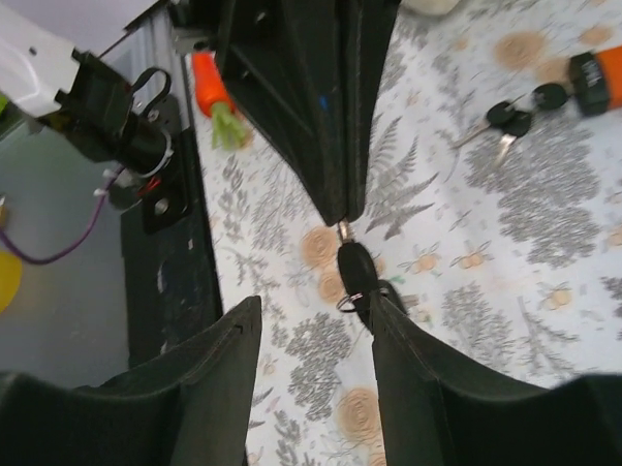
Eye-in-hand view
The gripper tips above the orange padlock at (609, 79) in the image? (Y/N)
N
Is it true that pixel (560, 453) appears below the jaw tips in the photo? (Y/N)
Y
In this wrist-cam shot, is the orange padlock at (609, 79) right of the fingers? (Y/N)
Y
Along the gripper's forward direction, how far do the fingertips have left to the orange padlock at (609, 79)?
approximately 19.1 cm
